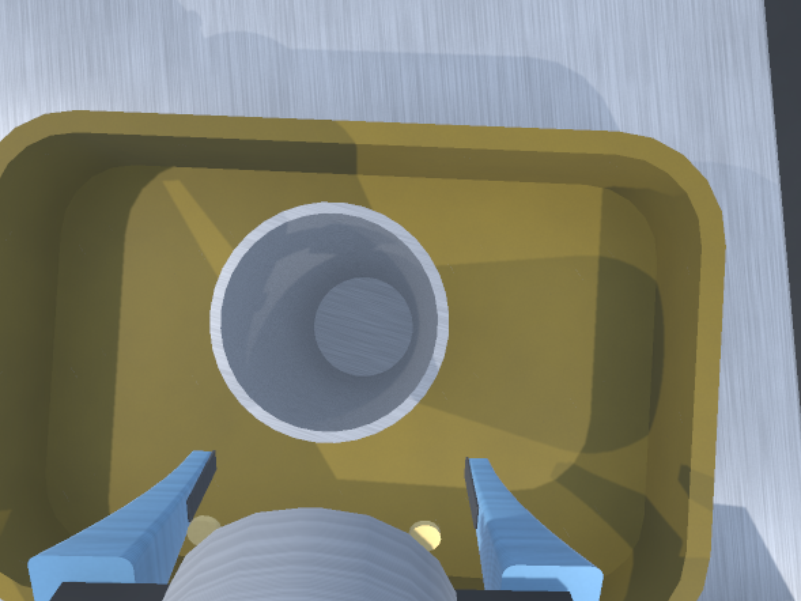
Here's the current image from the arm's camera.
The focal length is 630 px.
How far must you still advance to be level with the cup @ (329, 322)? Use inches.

4.1 in.

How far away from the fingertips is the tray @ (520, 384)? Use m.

0.116 m.

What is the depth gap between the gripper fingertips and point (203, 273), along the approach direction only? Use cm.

11.8 cm.

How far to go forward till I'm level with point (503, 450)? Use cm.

8.5 cm.

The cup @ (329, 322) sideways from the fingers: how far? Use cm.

Left: 1.3 cm.

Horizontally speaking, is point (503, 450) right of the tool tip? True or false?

True.

